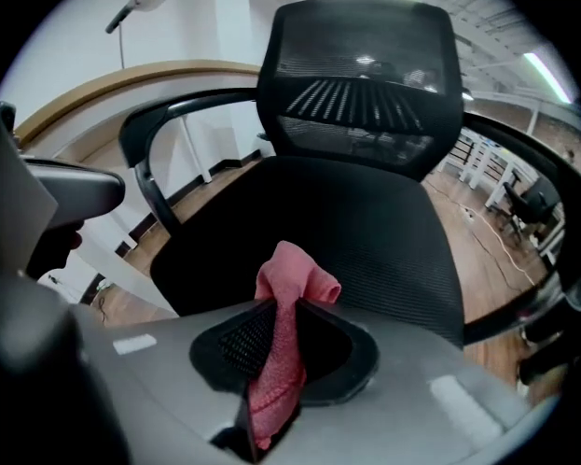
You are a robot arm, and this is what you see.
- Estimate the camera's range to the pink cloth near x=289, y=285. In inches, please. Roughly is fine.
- 4 inches
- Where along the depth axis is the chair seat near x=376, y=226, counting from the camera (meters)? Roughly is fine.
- 0.21 meters
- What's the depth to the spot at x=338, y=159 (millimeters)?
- 356 millimeters
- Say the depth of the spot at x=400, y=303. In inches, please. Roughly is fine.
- 5 inches
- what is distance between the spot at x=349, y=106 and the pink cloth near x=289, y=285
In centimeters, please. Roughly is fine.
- 37 centimeters
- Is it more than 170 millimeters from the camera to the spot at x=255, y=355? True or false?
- false
